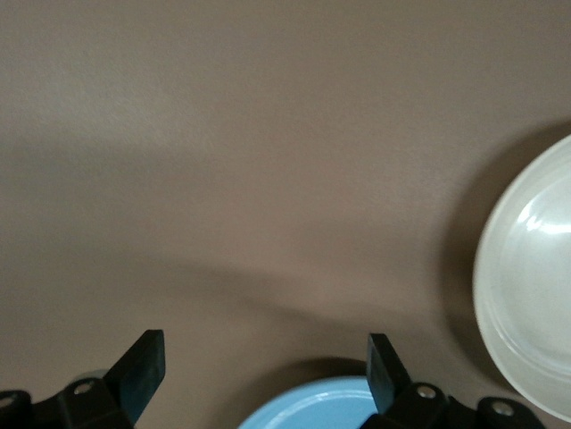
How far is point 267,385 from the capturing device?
9.53 inches

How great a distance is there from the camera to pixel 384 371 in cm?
12.3

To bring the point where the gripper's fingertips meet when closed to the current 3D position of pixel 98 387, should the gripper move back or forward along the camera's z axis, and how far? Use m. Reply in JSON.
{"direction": "back", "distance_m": 0.054}

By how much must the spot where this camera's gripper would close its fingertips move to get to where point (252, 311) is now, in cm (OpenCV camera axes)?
(-1.4, 0.1, 7.2)

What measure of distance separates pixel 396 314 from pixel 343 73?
16.3 centimetres

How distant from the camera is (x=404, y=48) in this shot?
8.57 inches

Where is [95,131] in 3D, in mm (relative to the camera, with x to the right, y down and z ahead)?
(-125, -56, 223)

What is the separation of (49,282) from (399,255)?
0.783 ft

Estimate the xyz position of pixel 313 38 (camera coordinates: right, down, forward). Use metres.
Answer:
(0.016, -0.113, 0.217)

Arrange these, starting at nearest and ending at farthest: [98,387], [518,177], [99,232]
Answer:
[98,387], [518,177], [99,232]

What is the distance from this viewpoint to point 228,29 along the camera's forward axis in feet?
0.710

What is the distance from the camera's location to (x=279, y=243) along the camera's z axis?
0.759 ft

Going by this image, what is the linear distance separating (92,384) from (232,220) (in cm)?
13.2

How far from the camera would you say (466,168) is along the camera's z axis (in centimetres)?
22.6

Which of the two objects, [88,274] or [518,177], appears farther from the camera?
[88,274]

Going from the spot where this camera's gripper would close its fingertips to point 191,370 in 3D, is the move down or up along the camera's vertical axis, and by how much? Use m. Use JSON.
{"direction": "down", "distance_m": 0.044}

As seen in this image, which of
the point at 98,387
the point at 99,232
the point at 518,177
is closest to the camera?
the point at 98,387

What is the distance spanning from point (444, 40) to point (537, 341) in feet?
0.683

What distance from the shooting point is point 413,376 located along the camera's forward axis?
0.792 ft

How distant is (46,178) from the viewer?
22.7 cm

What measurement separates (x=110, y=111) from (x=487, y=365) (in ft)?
1.011

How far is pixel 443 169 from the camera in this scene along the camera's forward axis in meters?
0.226

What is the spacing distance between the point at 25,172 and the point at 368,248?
232 mm

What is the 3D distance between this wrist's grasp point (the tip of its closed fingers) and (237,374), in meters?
0.094

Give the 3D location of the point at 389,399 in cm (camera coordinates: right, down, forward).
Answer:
(3.4, 6.1, 11.6)

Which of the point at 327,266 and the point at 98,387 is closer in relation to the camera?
the point at 98,387

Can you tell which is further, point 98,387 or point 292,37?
point 292,37
